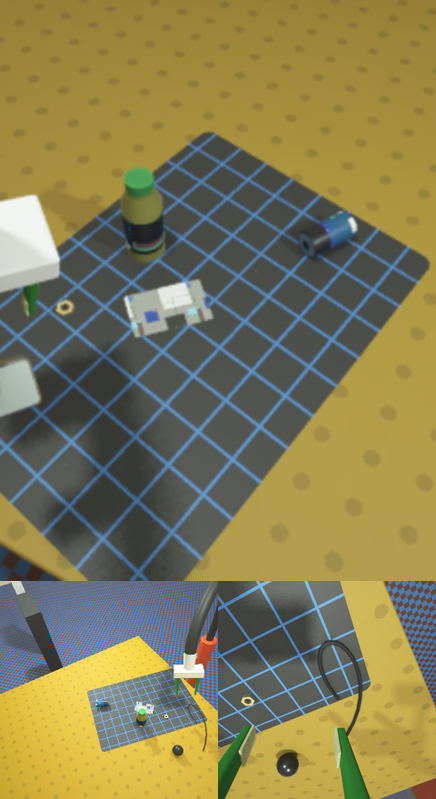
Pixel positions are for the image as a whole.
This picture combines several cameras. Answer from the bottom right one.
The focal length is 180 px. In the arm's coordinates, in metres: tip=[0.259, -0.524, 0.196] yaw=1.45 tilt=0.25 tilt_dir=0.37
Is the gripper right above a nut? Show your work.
Nut: pixel (247, 701)
Spot straight below the gripper: (293, 660)
Error right in the picture ≈ -0.069 m
Error up in the picture ≈ -0.064 m
Picture right, in the arm's axes = (cos(yaw), sin(yaw)) = (cos(1.45), sin(1.45)) = (0.121, 0.993)
Picture up, in the arm's axes = (-sin(yaw), cos(yaw)) = (-0.993, 0.121)
Move = error right · picture right + error up · picture up = -0.069 · (0.121, 0.993) + (-0.064) · (-0.993, 0.121) = (0.055, -0.076) m
New position = tip + move = (0.259, -0.524) + (0.055, -0.076) = (0.314, -0.600) m
Length of the move = √(0.055² + (-0.076)²) = 0.094 m
Lined up (within 0.02 m)? 0.094 ≥ 0.02, so no
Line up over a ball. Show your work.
Ball: pixel (287, 765)
Spot straight below the gripper: (293, 660)
Error right in the picture ≈ -0.021 m
Error up in the picture ≈ -0.198 m
Picture right, in the arm's axes = (cos(yaw), sin(yaw)) = (cos(1.45), sin(1.45)) = (0.121, 0.993)
Picture up, in the arm's axes = (-sin(yaw), cos(yaw)) = (-0.993, 0.121)
Move = error right · picture right + error up · picture up = -0.021 · (0.121, 0.993) + (-0.198) · (-0.993, 0.121) = (0.194, -0.045) m
New position = tip + move = (0.259, -0.524) + (0.194, -0.045) = (0.453, -0.569) m
Length of the move = √(0.194² + (-0.045)²) = 0.199 m
Lined up already (within 0.02 m)? 0.199 ≥ 0.02, so no
